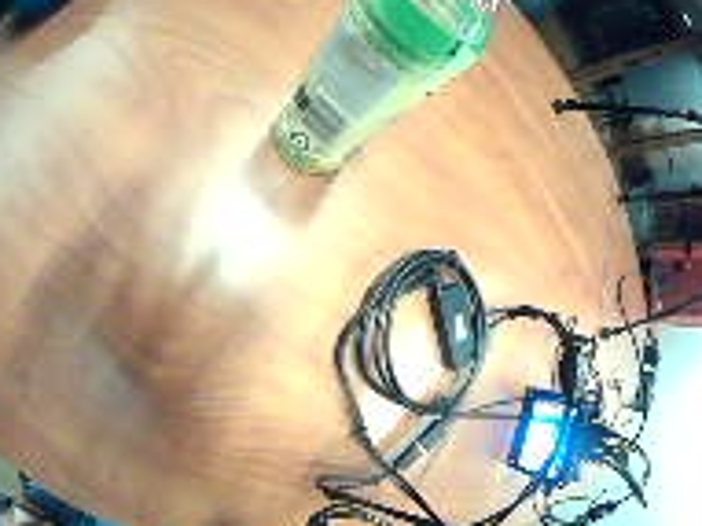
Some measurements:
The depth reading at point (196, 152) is 7 inches.
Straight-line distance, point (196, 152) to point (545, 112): 25 inches.
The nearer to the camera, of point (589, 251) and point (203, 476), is point (203, 476).
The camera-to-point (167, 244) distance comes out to 7 inches.
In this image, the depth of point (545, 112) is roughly 18 inches.
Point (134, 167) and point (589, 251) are 29 inches apart.
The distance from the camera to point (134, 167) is 6 inches.
